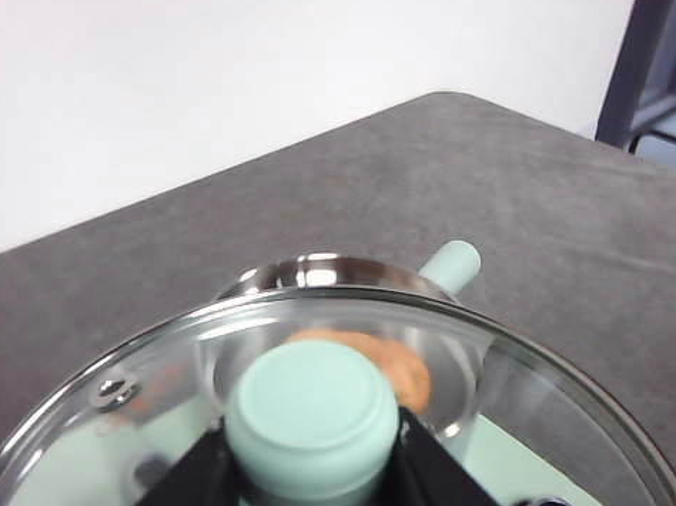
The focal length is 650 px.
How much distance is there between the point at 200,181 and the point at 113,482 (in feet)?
2.056

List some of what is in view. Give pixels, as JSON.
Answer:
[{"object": "clear glass lid", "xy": [574, 435]}]

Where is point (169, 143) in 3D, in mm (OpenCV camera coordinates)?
(-186, -121, 712)

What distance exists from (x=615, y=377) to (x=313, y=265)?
11.32 inches

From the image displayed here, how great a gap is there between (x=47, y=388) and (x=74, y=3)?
1.103ft

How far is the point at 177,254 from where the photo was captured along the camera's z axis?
0.638 meters

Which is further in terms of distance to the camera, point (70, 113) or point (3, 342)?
point (70, 113)

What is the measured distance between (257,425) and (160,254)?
55.5 cm

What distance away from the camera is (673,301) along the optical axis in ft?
2.040

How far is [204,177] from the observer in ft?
2.509

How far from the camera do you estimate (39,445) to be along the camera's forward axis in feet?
0.518

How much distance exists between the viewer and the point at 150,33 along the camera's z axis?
2.096 ft

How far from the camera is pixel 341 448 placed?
0.104 metres

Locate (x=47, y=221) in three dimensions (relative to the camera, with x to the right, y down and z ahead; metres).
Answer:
(-0.293, -0.032, 0.647)

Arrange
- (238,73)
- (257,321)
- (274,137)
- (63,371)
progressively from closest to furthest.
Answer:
(257,321) < (63,371) < (238,73) < (274,137)

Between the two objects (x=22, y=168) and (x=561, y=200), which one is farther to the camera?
(x=561, y=200)

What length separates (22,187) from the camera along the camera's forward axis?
61.3 centimetres

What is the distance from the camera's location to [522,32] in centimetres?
112.8
